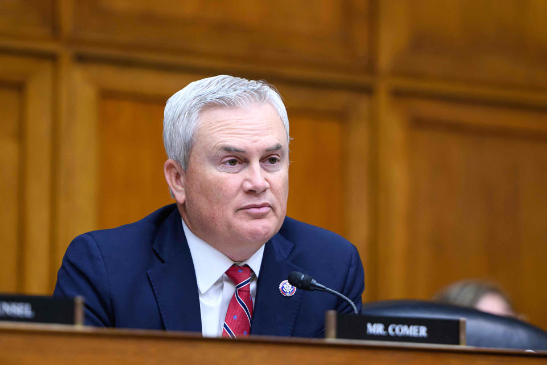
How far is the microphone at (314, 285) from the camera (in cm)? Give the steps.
Edges: (287, 276), (356, 306)
Real span across the line of sight ≈ 9.4 cm
Span in the image = sqrt((356 - 287)^2 + (306 - 276)^2) = 75 px
Focal length ≈ 3730 px
Distance from the camera = focal length * real span / span in the image = 3730 * 9.4 / 75 = 467.5 cm
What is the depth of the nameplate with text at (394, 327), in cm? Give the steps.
Edges: (325, 324), (465, 333)
Real span across the line of sight ≈ 16.8 cm
Span in the image = sqrt((465 - 325)^2 + (333 - 324)^2) = 140 px
Distance from the camera = focal length * real span / span in the image = 3730 * 16.8 / 140 = 447.6 cm
